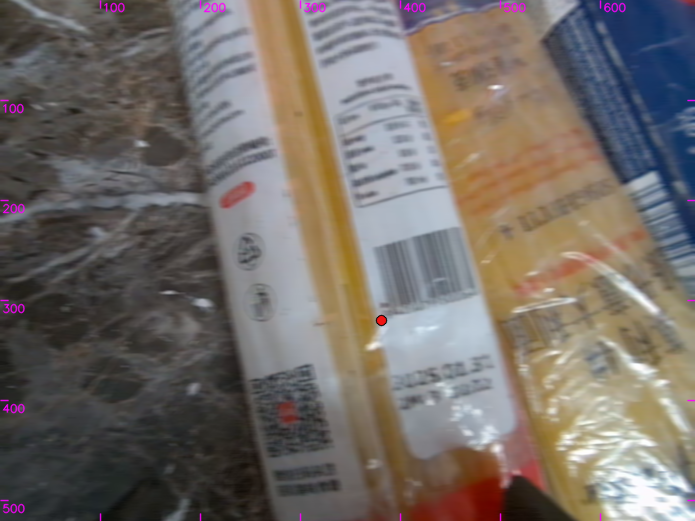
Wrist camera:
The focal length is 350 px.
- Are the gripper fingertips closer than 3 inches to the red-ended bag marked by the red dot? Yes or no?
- yes
